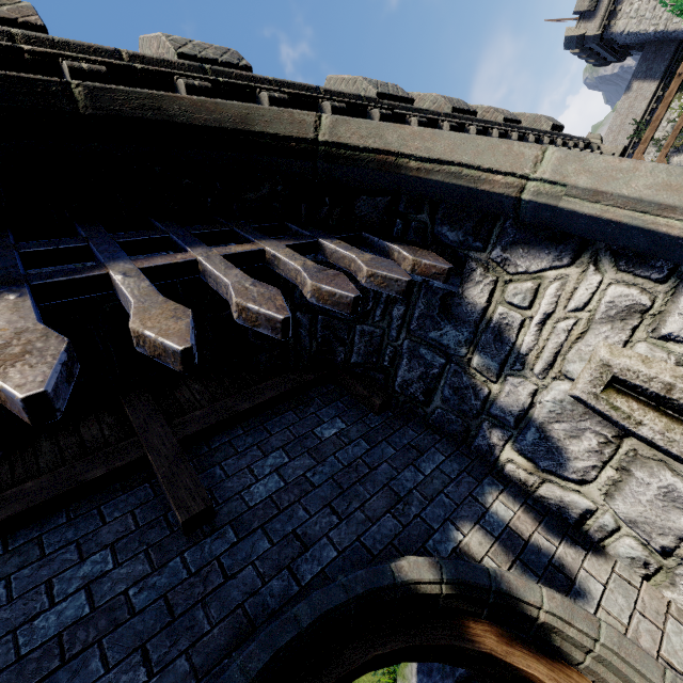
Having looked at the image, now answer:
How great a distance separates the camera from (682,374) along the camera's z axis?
217cm

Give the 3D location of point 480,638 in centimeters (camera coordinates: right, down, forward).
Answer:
(95, 204, 234)

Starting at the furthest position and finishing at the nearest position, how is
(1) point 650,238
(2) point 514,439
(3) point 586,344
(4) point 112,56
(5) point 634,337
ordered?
(4) point 112,56
(2) point 514,439
(3) point 586,344
(5) point 634,337
(1) point 650,238

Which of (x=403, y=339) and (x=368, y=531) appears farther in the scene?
(x=403, y=339)

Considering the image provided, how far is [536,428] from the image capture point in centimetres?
303

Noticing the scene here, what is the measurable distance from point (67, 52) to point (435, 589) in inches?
216

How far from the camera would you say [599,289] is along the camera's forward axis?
2.38 metres

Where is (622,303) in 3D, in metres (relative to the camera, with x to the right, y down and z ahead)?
(1.90, -0.26, 2.30)

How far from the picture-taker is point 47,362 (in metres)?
1.25

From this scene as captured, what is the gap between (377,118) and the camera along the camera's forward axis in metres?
5.41

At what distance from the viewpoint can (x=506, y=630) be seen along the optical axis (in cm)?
240

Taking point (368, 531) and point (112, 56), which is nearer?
point (368, 531)

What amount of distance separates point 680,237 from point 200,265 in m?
2.78

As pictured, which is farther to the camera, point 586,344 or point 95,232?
point 586,344

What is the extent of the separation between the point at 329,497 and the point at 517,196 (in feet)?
9.13

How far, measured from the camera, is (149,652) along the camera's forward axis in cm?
205

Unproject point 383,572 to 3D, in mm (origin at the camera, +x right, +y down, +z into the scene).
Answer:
(286, 1566, 2314)

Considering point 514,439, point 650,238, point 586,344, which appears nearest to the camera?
point 650,238

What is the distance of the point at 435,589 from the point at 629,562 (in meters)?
1.76

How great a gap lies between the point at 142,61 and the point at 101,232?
2.72 meters

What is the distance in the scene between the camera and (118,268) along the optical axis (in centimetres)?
195

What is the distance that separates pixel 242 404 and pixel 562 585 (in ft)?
10.1

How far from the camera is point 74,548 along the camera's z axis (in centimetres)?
246
